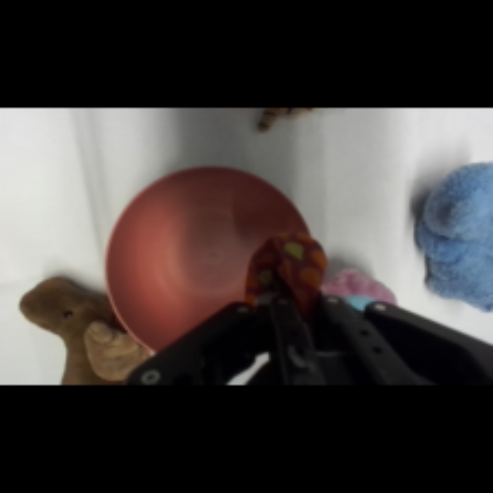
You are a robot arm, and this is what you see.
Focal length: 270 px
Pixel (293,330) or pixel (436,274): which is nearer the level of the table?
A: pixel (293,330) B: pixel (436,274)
B: pixel (436,274)
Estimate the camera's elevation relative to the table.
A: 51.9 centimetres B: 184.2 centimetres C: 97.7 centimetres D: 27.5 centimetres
D: 27.5 centimetres
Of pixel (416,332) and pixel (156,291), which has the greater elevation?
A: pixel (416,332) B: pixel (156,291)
A: pixel (416,332)
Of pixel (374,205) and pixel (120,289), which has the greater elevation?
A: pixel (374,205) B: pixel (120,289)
B: pixel (120,289)
